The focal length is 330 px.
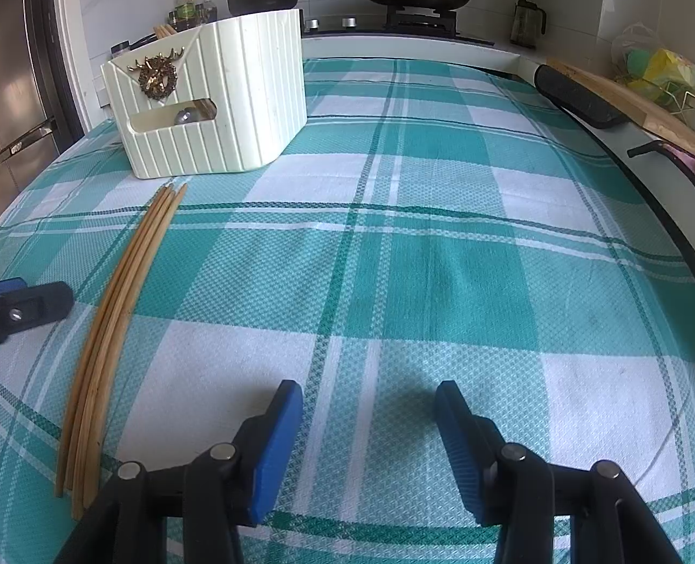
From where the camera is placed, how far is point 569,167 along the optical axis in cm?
25.3

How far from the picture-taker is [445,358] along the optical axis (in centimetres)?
13.1

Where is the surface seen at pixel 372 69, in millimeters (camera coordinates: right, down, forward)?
(38, -378, 501)

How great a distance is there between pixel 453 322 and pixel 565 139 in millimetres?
323

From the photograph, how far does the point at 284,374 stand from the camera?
0.431 ft

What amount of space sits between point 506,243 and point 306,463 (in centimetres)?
15.8

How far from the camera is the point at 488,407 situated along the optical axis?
115mm

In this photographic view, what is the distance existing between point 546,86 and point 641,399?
508 millimetres

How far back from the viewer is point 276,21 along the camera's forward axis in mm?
194

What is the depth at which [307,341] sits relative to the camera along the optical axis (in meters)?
0.142

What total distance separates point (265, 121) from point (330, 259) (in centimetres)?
13.7

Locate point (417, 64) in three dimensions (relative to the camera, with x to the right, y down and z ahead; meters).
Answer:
(0.123, -0.412, 0.516)

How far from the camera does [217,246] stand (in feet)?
0.620

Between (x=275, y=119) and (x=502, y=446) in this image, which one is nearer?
(x=502, y=446)

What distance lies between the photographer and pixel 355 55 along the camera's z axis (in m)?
0.563

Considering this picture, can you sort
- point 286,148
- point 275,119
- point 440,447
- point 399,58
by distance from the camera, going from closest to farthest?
point 440,447, point 275,119, point 286,148, point 399,58

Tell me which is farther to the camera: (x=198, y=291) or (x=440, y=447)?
(x=198, y=291)

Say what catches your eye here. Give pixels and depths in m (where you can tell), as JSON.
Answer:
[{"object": "holder", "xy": [211, 95], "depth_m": 0.199}, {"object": "fridge", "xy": [0, 89]}]
